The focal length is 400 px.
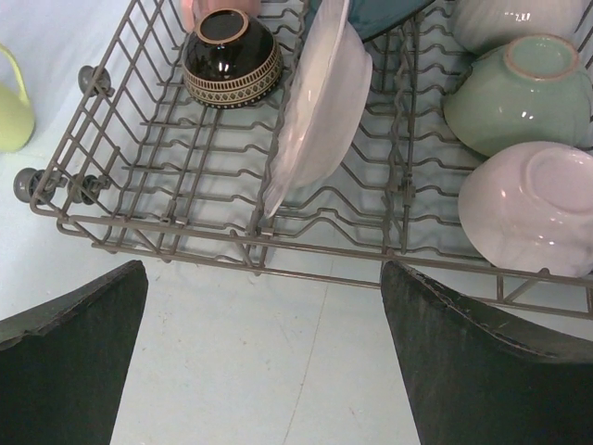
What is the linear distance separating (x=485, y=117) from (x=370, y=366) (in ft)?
0.757

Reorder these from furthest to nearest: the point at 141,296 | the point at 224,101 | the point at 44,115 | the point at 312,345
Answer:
the point at 44,115, the point at 224,101, the point at 312,345, the point at 141,296

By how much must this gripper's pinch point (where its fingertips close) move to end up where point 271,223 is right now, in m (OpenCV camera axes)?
(-0.011, -0.017, 0.214)

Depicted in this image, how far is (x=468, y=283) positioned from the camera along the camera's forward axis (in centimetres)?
33.1

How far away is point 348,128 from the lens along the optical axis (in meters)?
0.272

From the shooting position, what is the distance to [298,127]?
0.810ft

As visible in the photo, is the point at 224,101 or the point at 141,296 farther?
the point at 224,101

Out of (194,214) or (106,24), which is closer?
(194,214)

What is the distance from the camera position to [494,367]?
3.14 inches

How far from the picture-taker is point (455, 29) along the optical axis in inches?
16.74

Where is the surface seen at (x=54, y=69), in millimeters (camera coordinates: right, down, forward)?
(-318, -200, 494)

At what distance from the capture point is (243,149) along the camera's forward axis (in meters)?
0.401

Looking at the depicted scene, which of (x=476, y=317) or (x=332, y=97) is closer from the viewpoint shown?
(x=476, y=317)

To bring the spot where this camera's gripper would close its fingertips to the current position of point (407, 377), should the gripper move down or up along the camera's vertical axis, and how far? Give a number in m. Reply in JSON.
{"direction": "down", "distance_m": 0.031}

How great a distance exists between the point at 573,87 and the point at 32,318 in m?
0.397

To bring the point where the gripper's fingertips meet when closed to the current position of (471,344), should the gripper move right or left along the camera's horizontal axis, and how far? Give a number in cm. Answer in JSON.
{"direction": "right", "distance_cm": 5.0}

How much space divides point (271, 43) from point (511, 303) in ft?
1.062

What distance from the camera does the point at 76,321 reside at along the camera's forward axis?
0.092 m

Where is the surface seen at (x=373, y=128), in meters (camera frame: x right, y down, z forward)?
(0.075, -0.093, 0.403)

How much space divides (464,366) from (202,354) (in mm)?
270

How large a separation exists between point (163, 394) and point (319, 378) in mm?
126

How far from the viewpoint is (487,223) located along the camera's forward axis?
0.993 ft

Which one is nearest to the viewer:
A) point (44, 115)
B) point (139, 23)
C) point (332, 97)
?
point (332, 97)

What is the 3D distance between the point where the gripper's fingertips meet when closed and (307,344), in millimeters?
190

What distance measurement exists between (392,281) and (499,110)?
0.271 metres

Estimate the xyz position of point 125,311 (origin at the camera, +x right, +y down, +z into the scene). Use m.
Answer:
(-0.055, 0.029, 0.124)

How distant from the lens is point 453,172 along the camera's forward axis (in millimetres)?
374
